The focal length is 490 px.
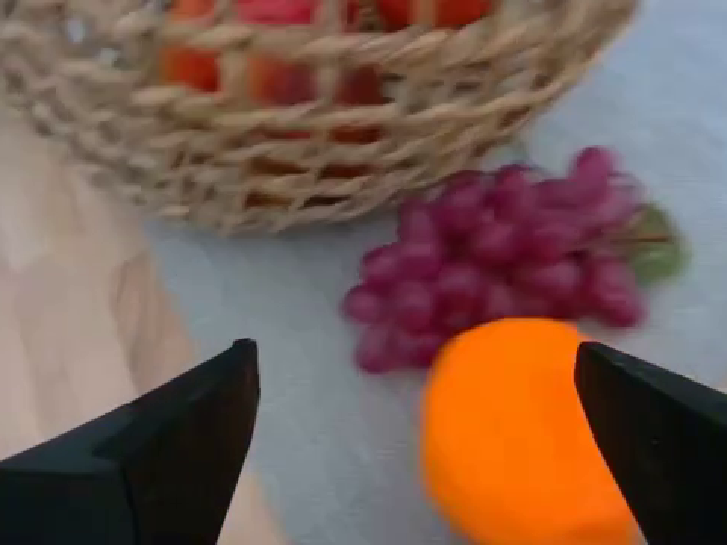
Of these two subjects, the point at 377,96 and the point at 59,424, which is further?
the point at 59,424

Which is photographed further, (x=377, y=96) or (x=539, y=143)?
(x=539, y=143)

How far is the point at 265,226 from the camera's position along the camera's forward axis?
24.8 cm

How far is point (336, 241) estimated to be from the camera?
24.4 cm

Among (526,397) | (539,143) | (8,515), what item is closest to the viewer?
(8,515)

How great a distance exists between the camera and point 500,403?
5.57 inches

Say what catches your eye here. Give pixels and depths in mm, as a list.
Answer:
- orange (527,432): 136 mm
- purple grapes (506,265): 180 mm

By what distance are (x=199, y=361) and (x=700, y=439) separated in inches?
7.91

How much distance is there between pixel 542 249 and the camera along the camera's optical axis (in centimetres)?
17.6

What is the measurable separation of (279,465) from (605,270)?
0.15 metres

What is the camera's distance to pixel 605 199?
17.7 centimetres

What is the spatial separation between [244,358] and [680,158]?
9.21 inches

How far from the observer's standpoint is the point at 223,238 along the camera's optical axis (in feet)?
0.85

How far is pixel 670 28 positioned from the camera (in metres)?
0.27

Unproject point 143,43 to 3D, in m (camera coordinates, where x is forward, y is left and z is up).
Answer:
(0.145, 0.064, 0.067)

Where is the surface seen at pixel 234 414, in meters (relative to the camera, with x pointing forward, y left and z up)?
(0.089, 0.023, -0.025)

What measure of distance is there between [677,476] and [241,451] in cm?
7.5

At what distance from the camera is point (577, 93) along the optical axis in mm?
263
